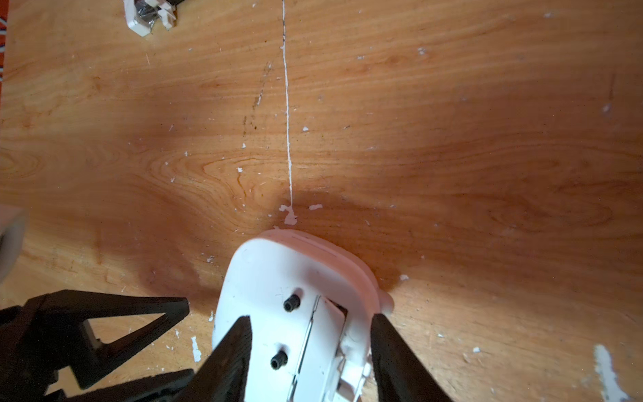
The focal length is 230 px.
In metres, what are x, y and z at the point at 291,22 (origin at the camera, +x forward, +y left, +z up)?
(0.174, 0.023, 0.129)

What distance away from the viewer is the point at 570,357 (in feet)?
0.381

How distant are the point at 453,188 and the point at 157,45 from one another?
298 millimetres

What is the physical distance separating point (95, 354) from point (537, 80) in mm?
302

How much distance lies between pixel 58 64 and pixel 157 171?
26.3 cm

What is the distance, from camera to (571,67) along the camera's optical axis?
0.119m

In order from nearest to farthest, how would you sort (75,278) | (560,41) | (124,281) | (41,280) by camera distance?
(560,41) < (124,281) < (75,278) < (41,280)

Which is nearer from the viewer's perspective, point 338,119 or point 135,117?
point 338,119

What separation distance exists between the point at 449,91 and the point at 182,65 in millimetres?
230

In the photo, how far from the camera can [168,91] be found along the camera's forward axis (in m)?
0.219

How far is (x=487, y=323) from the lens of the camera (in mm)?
127

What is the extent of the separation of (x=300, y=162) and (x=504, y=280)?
136mm

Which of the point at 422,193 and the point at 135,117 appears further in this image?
the point at 135,117

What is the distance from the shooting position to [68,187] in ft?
0.915

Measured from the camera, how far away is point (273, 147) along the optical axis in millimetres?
176

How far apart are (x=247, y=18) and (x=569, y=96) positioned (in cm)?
22.0

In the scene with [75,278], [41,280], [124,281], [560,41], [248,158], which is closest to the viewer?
[560,41]

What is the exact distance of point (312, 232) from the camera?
0.534 ft

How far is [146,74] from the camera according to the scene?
232 mm

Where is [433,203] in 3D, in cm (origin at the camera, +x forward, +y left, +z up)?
(13.8, -6.5, -0.1)

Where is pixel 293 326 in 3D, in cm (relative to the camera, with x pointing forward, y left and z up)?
(12.0, 1.5, -6.1)

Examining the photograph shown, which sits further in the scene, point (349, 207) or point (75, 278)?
point (75, 278)

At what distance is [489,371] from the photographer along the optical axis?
12.6cm
